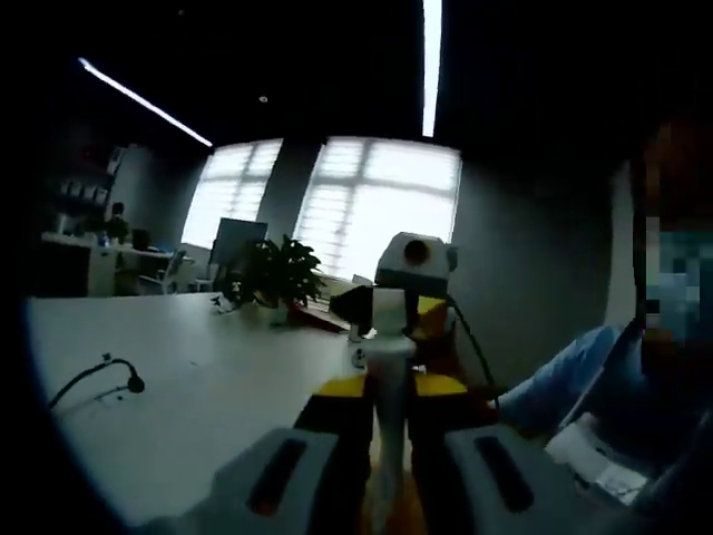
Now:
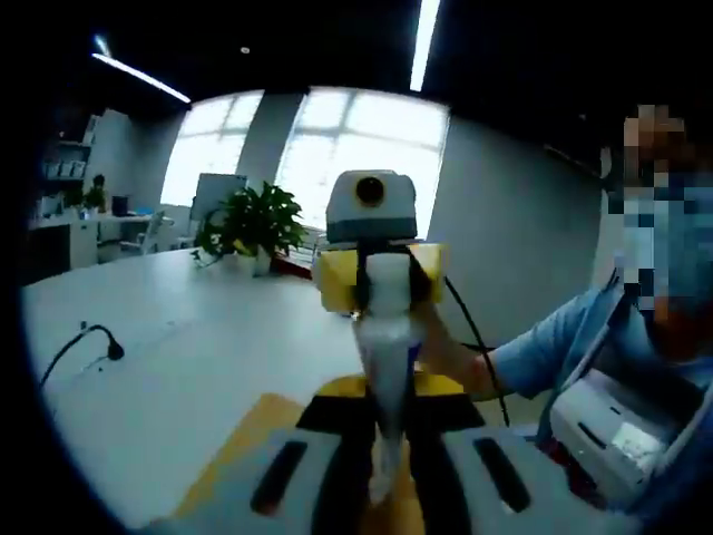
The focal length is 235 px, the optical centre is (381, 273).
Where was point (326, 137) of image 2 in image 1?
[344, 187]
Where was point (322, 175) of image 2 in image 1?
[341, 225]
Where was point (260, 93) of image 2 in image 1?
[279, 141]
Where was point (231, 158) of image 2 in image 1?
[251, 205]
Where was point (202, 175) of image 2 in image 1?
[223, 220]
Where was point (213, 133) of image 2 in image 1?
[234, 178]
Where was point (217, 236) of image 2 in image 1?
[237, 284]
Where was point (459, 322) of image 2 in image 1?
[479, 367]
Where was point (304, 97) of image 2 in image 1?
[322, 147]
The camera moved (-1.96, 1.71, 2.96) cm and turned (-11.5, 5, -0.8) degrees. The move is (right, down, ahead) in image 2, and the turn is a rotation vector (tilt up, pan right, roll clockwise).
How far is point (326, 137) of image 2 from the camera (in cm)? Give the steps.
Match in image 1: (344, 187)
Lens distortion: too large to triangulate
Depth ≈ 228.2 cm
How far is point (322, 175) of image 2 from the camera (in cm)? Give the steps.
Match in image 1: (341, 225)
Lens distortion: too large to triangulate
Depth ≈ 235.8 cm
